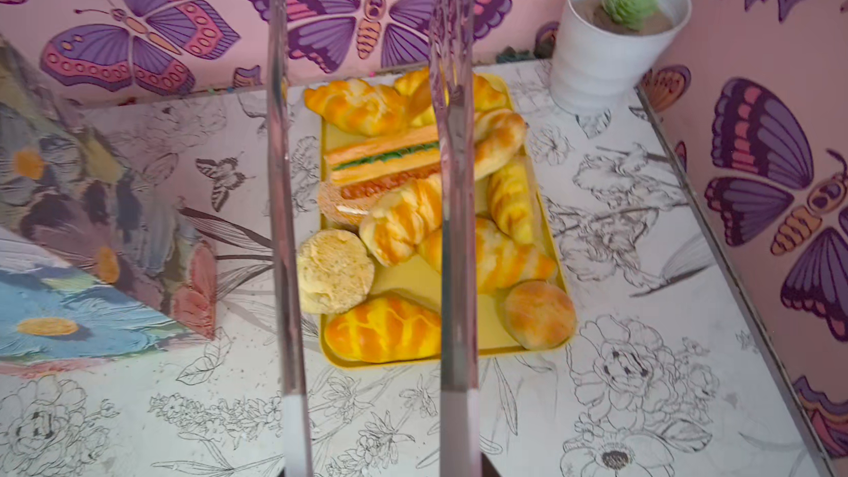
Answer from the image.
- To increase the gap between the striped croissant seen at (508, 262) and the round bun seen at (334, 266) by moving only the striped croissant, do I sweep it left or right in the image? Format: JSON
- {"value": "right"}
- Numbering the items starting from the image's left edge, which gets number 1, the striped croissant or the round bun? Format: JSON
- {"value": "the round bun"}
